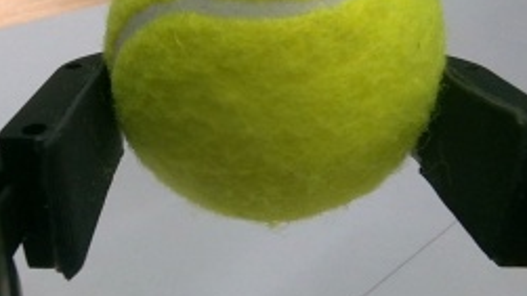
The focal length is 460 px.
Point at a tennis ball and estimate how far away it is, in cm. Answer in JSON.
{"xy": [276, 36], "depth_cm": 5.9}
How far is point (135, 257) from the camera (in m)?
0.24
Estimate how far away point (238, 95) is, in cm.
6.1
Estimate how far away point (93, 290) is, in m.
0.22
